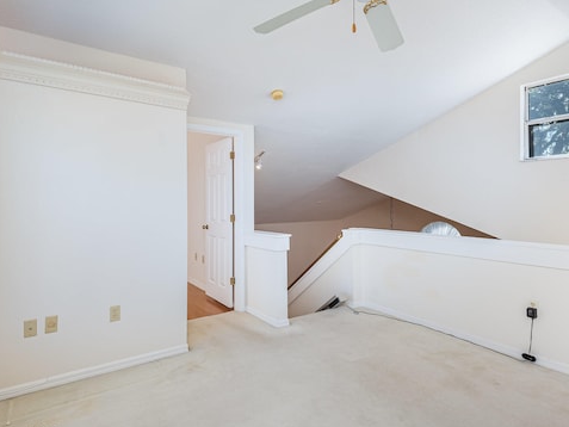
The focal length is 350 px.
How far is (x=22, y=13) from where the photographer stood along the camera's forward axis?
208 centimetres

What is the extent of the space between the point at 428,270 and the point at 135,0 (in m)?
3.33

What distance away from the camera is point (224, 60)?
280 centimetres

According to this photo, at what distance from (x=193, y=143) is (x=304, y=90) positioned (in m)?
2.24

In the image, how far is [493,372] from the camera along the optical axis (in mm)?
2557

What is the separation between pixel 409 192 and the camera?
4565 millimetres

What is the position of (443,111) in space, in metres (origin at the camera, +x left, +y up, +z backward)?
(-1.86, 1.20, -4.06)

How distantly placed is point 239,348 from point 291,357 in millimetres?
455

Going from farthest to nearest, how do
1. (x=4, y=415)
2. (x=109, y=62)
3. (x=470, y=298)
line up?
(x=470, y=298)
(x=109, y=62)
(x=4, y=415)

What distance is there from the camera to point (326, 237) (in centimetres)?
778

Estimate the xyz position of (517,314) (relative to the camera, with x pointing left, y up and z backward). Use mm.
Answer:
(-1907, -823, -2887)

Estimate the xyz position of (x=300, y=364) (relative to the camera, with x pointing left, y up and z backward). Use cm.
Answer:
(-12, -113, -265)

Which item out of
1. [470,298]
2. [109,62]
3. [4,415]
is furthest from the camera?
[470,298]

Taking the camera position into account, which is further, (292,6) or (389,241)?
(389,241)

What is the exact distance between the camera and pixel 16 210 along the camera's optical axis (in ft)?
7.08

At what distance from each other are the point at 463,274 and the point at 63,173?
133 inches

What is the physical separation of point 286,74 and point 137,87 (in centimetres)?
127

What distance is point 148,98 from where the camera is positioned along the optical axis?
8.48ft

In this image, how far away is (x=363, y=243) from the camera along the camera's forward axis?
4.12 metres

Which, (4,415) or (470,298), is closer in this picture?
(4,415)

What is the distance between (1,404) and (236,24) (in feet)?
9.33

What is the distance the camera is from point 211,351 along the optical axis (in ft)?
9.38

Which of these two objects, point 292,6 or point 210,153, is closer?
point 292,6
